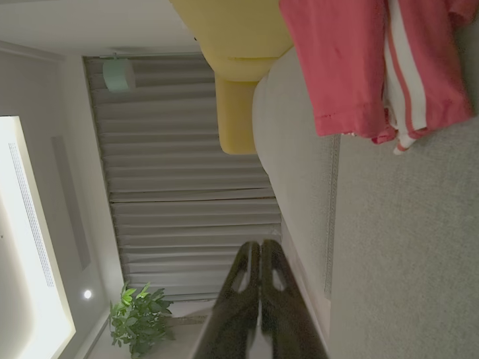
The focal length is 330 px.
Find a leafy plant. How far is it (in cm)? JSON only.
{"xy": [141, 313], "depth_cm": 339.2}
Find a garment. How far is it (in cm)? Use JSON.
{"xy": [372, 12], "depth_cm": 16.7}
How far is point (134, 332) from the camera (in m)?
3.322
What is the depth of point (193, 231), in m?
3.976
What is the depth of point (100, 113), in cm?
346.9
